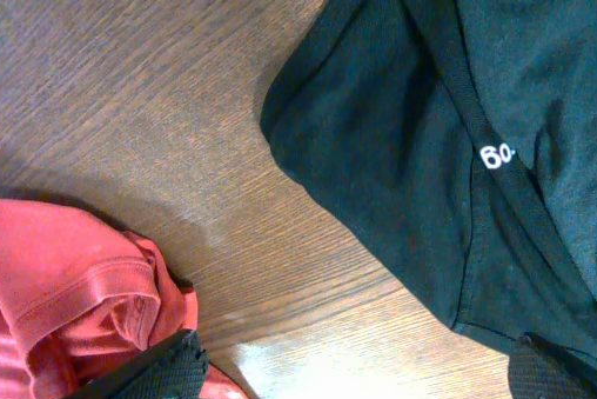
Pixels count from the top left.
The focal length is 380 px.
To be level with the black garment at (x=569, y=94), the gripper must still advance 9.1 cm.
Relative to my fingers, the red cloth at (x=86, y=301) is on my left.
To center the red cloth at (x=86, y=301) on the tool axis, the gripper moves 16.6 cm to the left and 7.6 cm down.
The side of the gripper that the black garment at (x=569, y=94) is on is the right.
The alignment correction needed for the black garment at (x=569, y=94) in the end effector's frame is 8.8 cm to the right and 5.0 cm up.
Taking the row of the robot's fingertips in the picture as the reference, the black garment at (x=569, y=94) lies above it.
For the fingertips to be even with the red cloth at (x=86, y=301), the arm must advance 11.4 cm.
